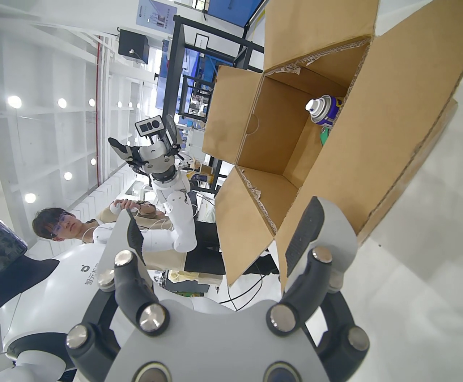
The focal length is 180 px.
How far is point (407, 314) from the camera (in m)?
0.206
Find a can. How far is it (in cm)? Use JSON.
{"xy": [323, 109], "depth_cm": 28.3}
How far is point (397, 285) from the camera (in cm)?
22.4
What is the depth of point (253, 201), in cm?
32.6
